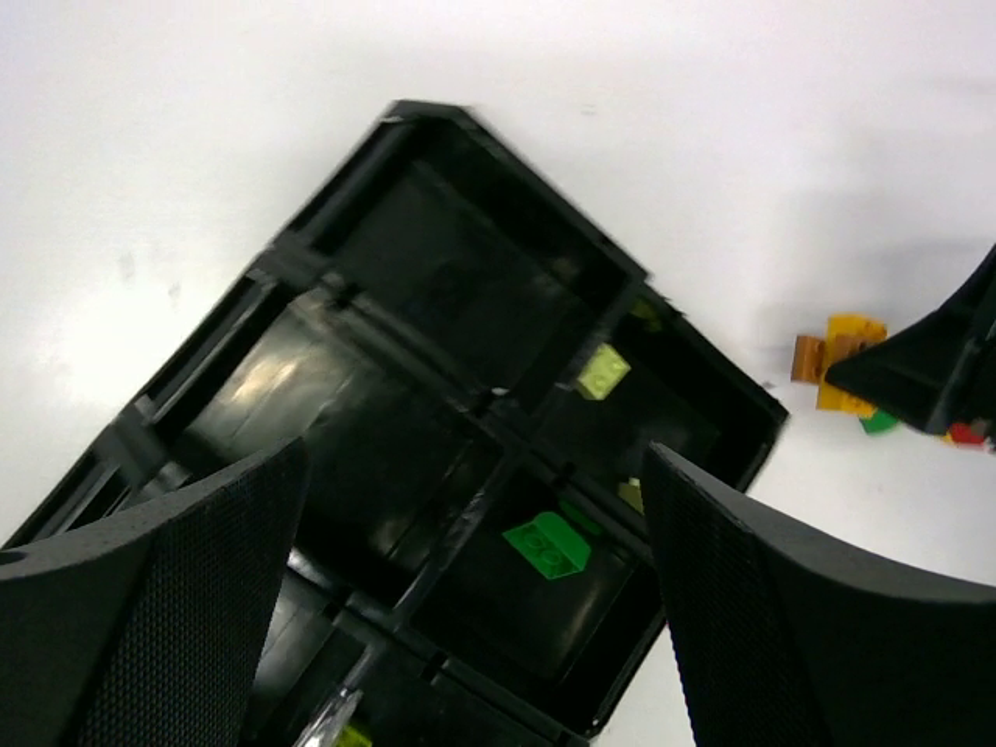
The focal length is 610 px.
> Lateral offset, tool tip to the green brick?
Approximately 3.7 cm to the right.
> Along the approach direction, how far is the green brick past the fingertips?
Close to 8.6 cm.
